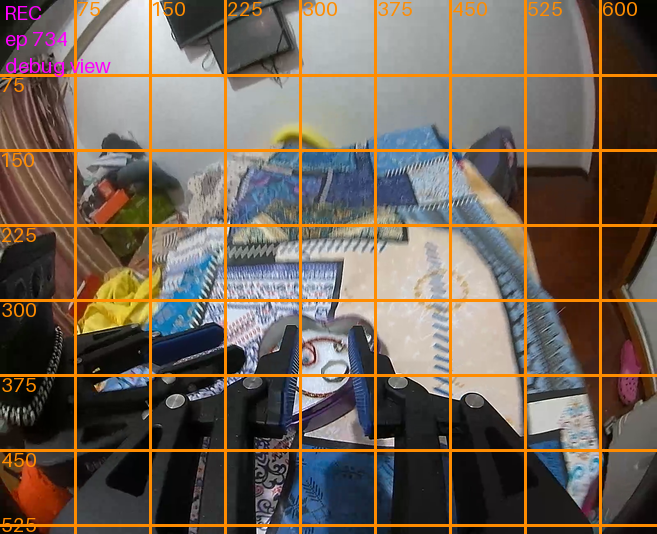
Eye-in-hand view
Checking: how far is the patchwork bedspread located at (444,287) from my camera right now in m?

0.222

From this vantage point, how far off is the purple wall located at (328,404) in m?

0.157

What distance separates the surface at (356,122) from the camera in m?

1.177

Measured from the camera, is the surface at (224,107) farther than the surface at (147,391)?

yes

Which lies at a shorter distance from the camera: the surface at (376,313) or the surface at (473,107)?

surface at (376,313)

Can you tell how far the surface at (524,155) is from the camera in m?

1.080

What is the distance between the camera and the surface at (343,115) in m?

1.156

